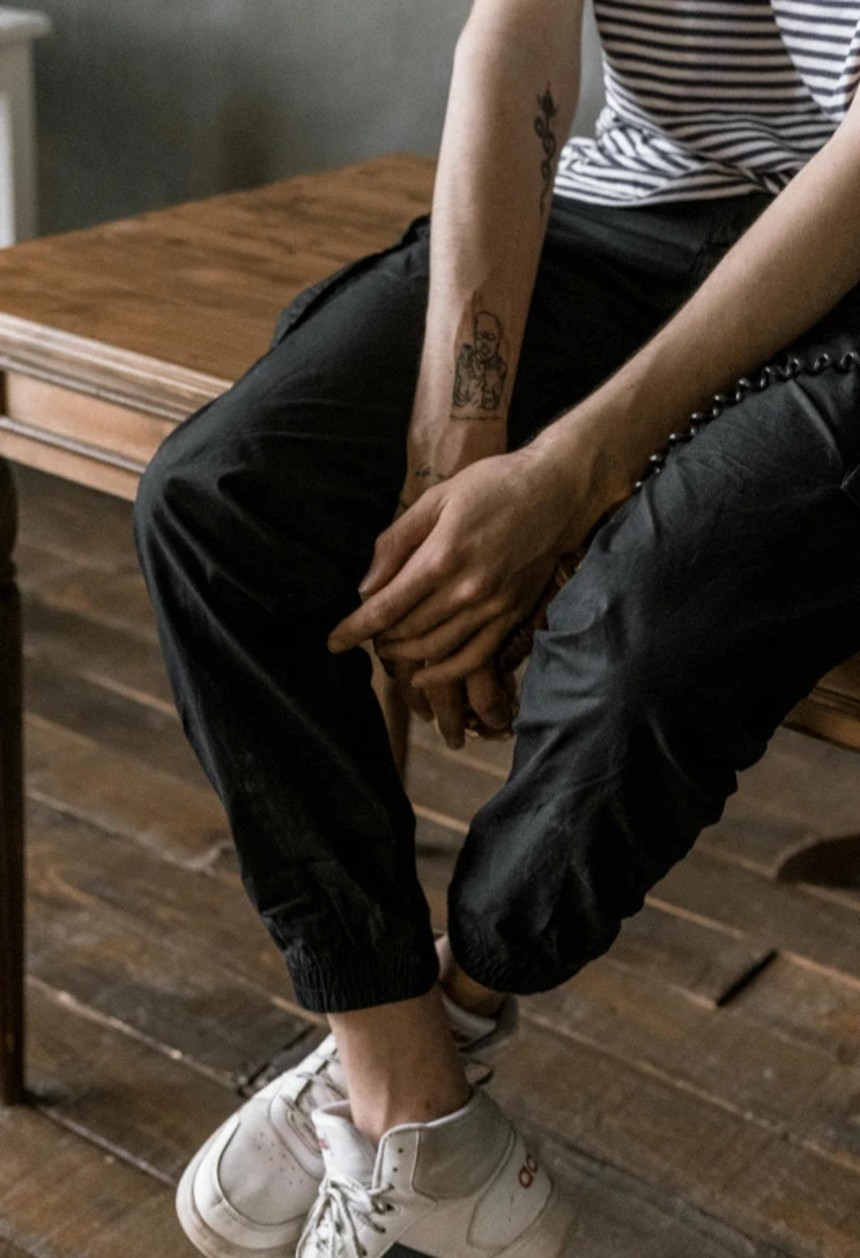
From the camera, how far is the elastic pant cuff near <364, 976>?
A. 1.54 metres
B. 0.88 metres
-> A.
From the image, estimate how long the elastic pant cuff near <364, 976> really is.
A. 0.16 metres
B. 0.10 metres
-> B.
